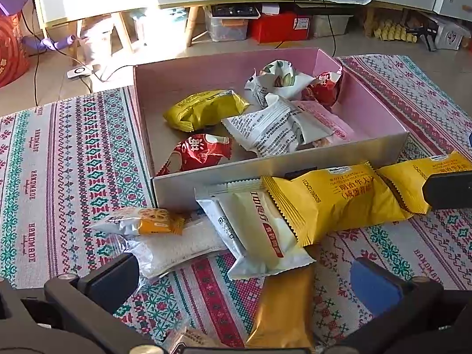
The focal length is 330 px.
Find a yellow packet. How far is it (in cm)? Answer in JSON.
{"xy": [204, 109], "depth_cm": 31.9}
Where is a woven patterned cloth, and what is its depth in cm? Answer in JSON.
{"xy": [9, 195], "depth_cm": 26.9}
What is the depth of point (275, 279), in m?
0.220
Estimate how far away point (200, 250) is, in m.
0.238
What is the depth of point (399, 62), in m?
0.527
